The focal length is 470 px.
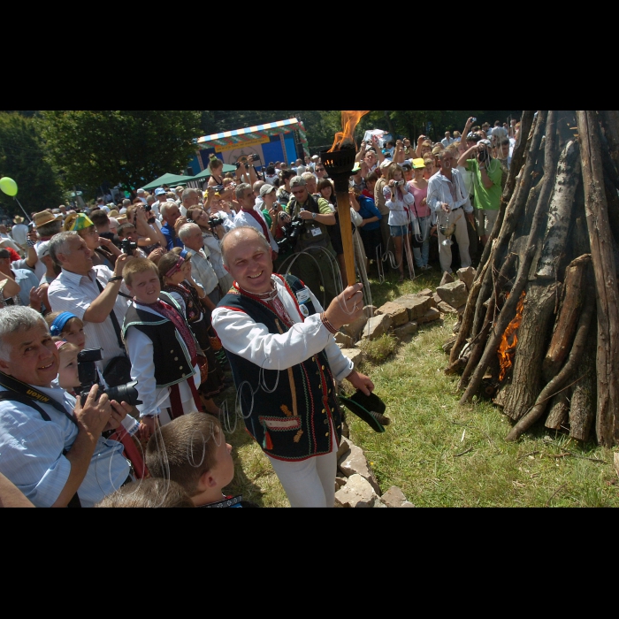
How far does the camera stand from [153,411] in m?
3.57

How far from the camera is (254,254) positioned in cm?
246

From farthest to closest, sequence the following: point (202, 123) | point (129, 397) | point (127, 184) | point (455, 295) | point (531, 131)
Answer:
point (202, 123)
point (127, 184)
point (455, 295)
point (531, 131)
point (129, 397)

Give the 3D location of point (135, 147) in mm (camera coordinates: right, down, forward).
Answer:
(-9745, -9100, 26219)

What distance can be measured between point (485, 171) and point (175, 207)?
5257 millimetres

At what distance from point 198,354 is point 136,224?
329cm

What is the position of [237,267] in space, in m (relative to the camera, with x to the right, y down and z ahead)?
(-0.38, -0.22, 2.48)

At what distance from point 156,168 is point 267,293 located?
28.0m

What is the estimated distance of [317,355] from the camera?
271 cm

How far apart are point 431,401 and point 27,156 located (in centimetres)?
3763

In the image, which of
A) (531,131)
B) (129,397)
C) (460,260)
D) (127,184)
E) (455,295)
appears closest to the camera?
(129,397)

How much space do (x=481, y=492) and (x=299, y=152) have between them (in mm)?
29891

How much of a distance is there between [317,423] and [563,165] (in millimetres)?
3402

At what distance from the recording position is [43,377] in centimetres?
225

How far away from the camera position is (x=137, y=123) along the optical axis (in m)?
25.8

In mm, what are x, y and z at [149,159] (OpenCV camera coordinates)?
(-9170, -8611, 26859)

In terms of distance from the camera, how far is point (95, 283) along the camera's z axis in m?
4.10

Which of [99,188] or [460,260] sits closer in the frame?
[460,260]

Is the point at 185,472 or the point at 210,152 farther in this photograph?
the point at 210,152

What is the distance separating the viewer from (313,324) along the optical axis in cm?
221

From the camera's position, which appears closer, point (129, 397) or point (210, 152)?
point (129, 397)

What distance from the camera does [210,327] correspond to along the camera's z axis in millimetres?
5598

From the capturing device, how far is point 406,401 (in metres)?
5.02
